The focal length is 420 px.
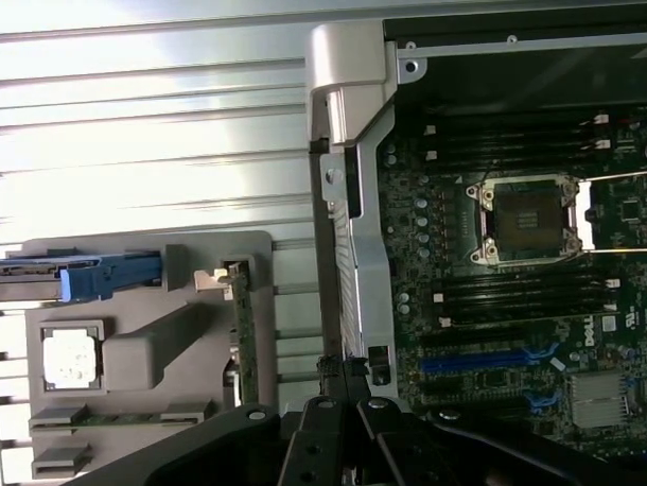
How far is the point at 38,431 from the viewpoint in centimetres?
33.8

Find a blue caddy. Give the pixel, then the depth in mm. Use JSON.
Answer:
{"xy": [99, 278], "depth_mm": 229}

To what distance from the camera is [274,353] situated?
37.0cm

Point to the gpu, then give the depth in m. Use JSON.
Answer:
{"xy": [244, 339], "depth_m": 0.302}

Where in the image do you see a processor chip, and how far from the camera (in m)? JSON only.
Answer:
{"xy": [70, 361], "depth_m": 0.346}

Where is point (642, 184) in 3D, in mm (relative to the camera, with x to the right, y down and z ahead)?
(273, -50, 357)

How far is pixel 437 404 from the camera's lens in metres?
0.355

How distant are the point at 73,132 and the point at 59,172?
0.124 feet

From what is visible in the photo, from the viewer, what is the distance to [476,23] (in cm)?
20.2

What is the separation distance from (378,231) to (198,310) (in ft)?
0.684

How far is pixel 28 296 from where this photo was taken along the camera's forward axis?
0.700 ft

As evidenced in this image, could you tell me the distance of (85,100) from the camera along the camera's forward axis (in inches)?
14.36

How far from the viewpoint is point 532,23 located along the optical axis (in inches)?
8.02

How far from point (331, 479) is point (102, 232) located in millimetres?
356

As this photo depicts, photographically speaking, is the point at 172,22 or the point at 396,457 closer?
the point at 396,457

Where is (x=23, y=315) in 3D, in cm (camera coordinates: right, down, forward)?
(-26.7, 6.5, 36.4)

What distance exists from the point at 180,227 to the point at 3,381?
0.695ft

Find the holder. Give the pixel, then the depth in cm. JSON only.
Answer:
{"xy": [194, 255], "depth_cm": 36.6}

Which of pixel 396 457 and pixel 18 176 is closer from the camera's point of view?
pixel 396 457

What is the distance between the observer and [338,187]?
21.7cm

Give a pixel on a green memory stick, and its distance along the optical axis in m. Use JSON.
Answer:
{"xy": [107, 419], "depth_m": 0.348}

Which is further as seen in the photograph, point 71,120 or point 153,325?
point 71,120
